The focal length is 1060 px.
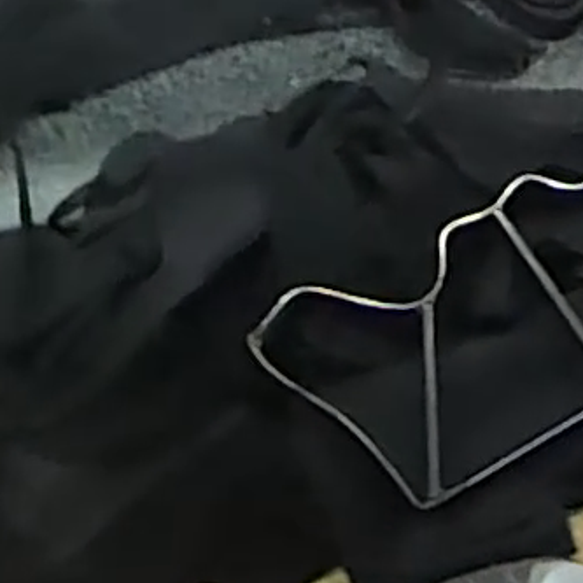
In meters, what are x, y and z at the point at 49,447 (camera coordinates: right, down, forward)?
(-0.116, 0.074, 0.523)

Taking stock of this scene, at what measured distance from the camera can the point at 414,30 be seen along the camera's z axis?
0.525 m

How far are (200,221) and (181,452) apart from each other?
4.42 inches

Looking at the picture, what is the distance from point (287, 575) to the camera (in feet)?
1.674

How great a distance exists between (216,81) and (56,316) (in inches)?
5.78

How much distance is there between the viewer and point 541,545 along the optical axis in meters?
0.489

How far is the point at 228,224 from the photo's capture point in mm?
520

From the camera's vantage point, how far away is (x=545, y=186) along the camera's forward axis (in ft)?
1.626

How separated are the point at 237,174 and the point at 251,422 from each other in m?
0.122

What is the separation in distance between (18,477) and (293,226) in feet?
0.575

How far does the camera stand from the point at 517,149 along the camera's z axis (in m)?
0.531

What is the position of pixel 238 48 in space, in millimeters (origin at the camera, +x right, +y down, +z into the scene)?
(-28, -128, 553)

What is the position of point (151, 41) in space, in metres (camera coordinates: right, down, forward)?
(-0.074, -0.133, 0.558)

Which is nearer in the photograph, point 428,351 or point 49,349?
point 428,351

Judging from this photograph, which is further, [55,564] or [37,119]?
[37,119]

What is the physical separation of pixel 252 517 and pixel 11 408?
0.418ft

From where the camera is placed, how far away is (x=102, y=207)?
54.6cm

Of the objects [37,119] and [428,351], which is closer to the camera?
[428,351]

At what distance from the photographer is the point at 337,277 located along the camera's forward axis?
51.7 cm

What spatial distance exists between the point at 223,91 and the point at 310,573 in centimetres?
24.4
